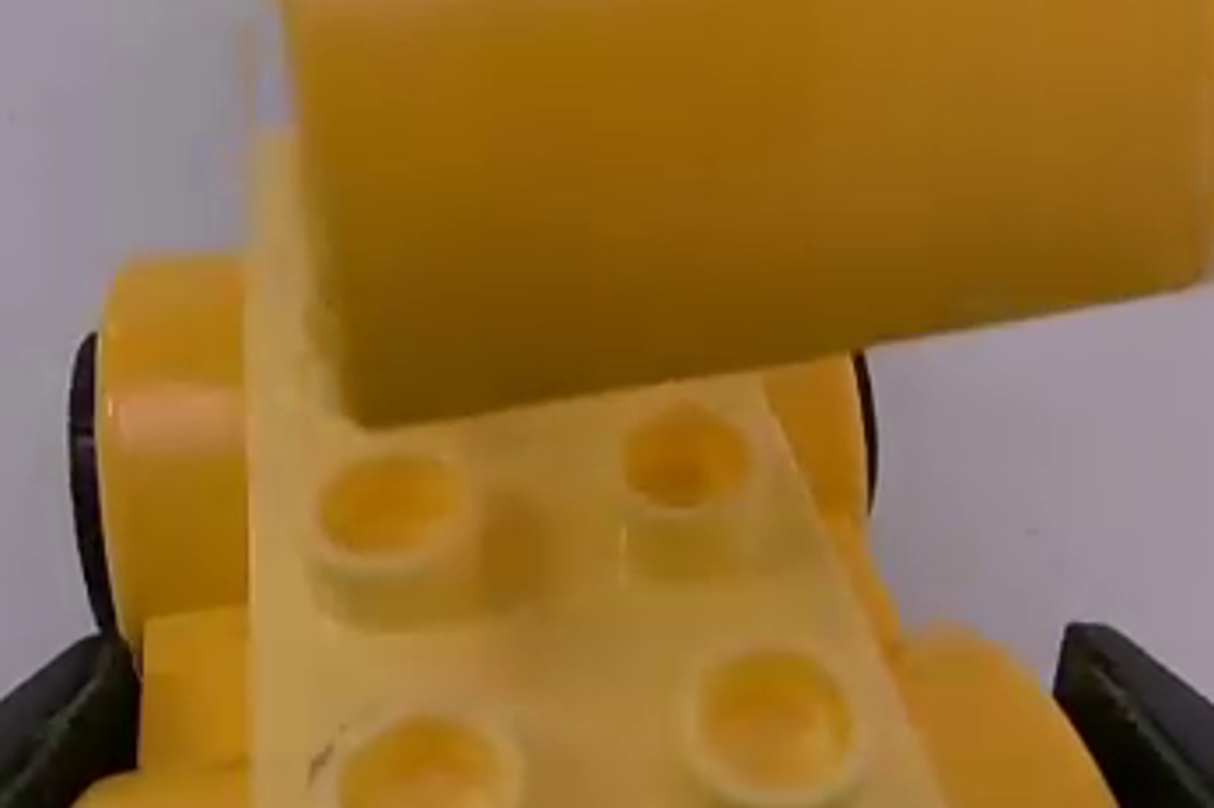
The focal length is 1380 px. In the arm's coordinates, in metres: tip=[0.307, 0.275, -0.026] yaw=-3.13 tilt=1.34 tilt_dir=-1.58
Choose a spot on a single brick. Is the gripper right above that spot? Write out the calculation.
Single brick: pixel (736, 15)
Going straight down, the gripper lands at: (605, 711)
Error right in the picture: about 0.000 m
Error up in the picture: about -0.010 m (as if seen from straight overhead; perspective puts the point's pixel above the landing spot)
Picture right, in the arm's axes = (cos(yaw), sin(yaw)) = (cos(-3.13), sin(-3.13)) = (-1.000, -0.012)
Picture up, in the arm's axes = (-sin(yaw), cos(yaw)) = (0.012, -1.000)
Move = error right * picture right + error up * picture up = 0.000 * (-1.000, -0.012) + (-0.010) * (0.012, -1.000) = (0.000, 0.010) m
Goal = tip + move = (0.307, 0.275) + (0.000, 0.010) = (0.307, 0.285) m
Length of the move = sqrt(0.000^2 + 0.010^2) = 0.010 m
Lined up (within 0.02 m)? 0.010 < 0.02, so yes
